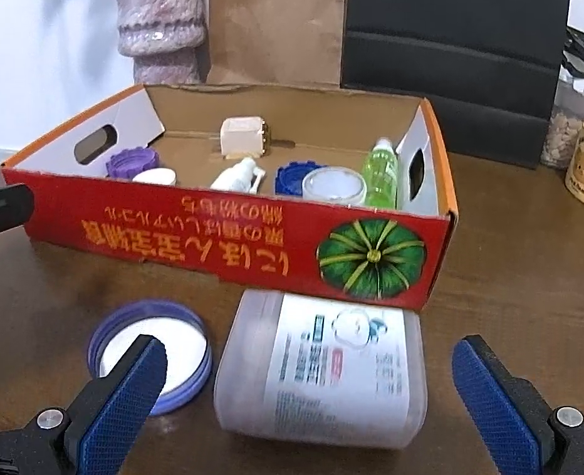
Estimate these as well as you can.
pixel x=143, y=457 camera distance (millimeters): 148
pixel x=485, y=254 camera distance (millimeters): 267
pixel x=141, y=150 camera distance (millimeters): 363
pixel x=141, y=445 camera distance (millimeters): 153
pixel x=406, y=385 camera distance (millimeters): 138
pixel x=559, y=297 camera distance (millimeters): 224
pixel x=438, y=397 distance to camera (millimeters): 174
